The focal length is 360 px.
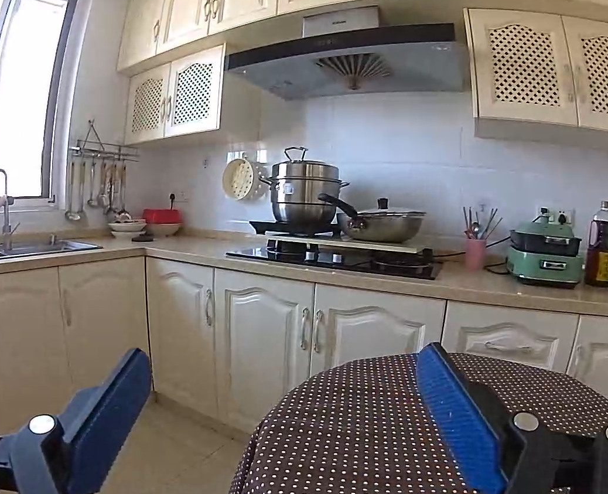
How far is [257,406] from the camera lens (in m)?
1.274

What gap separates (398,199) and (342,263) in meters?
0.510

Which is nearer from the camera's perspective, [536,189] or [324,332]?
[324,332]

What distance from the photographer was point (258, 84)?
150.2 cm

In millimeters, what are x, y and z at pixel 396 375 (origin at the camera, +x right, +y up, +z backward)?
(161, -221, -585)

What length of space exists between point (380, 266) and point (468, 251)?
381 millimetres

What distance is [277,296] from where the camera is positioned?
118.7 centimetres

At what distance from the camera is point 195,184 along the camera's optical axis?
206.3 cm

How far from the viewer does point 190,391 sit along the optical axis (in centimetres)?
143.5

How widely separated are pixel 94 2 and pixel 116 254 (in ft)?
5.113

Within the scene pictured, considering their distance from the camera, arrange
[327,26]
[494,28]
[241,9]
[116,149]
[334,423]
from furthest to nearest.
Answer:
[116,149], [241,9], [327,26], [494,28], [334,423]

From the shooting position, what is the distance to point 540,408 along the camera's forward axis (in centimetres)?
43.2

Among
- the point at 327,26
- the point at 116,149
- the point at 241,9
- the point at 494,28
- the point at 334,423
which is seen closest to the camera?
the point at 334,423

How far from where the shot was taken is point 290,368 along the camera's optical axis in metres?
1.189

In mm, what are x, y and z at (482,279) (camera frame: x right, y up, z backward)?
(565, -100, -1045)

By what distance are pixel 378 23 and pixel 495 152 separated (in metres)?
0.698

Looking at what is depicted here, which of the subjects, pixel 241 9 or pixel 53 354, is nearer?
pixel 53 354

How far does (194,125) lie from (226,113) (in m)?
0.177

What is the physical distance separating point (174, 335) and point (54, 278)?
0.568 m

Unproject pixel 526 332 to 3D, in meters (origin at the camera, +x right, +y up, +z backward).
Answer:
(0.615, -0.232, -0.838)

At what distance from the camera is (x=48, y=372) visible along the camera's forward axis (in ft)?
3.445

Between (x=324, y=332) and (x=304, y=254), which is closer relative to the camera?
(x=324, y=332)

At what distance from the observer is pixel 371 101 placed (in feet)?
5.117
